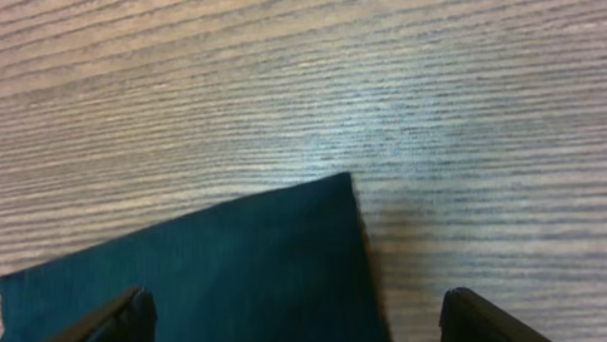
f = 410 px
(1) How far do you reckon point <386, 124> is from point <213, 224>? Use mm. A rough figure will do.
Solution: Approximately 79 millimetres
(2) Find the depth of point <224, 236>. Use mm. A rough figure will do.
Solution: Approximately 161 millimetres
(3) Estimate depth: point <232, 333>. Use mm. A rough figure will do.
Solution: Approximately 156 millimetres
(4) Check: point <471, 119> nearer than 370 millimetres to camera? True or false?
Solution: True
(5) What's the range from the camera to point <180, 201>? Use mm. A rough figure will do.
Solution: Approximately 167 millimetres
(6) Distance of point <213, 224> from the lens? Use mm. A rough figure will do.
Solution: Approximately 162 millimetres
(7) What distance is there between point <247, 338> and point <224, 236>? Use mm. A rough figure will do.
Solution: Approximately 40 millimetres
